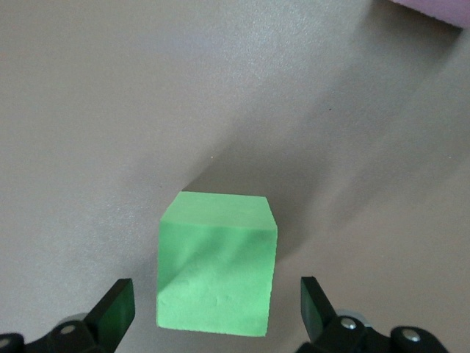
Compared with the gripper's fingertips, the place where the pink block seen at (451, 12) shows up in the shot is higher.
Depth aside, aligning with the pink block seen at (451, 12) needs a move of 0.130 m to the right and 0.151 m up.
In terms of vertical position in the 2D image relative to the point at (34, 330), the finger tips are further up.
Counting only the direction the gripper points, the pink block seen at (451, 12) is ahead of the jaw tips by 0.010 m.
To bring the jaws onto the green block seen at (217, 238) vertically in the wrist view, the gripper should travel 0.036 m up.
